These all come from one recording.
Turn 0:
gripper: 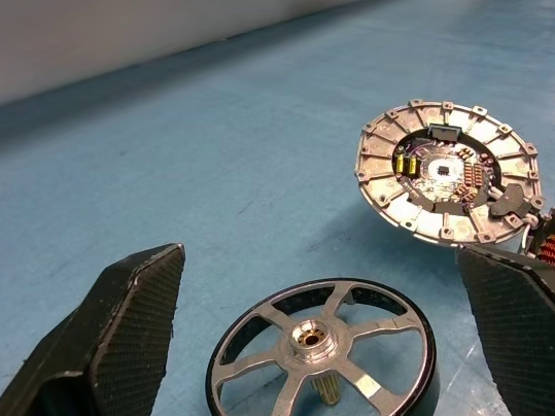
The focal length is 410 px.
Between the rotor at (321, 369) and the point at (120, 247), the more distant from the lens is the point at (120, 247).
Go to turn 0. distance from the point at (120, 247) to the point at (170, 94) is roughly 24.2 cm
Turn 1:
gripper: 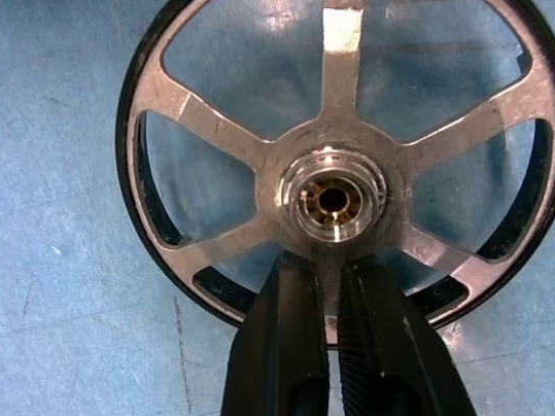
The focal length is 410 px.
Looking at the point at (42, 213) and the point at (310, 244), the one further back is the point at (42, 213).
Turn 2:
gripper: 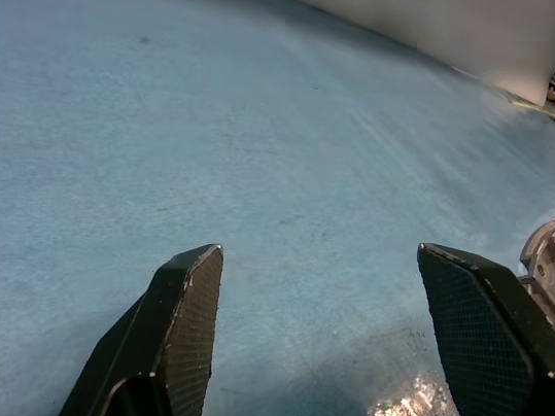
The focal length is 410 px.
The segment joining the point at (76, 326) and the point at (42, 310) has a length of 0.9 cm.
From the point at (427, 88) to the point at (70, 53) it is 41.3 cm.
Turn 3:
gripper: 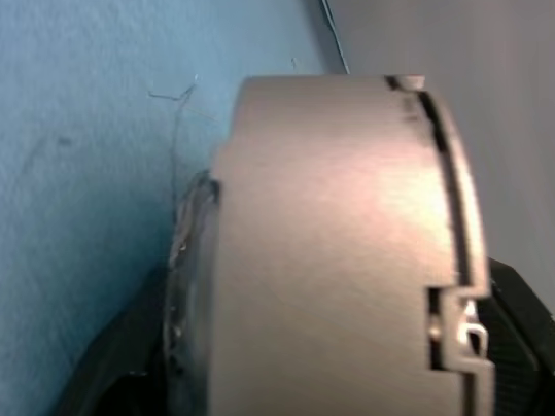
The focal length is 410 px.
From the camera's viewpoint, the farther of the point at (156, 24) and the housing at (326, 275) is the point at (156, 24).
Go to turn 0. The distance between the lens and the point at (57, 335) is 6.5 cm.
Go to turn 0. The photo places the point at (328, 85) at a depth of 42.0 cm.
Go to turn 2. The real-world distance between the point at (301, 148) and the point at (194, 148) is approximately 6.9 cm.
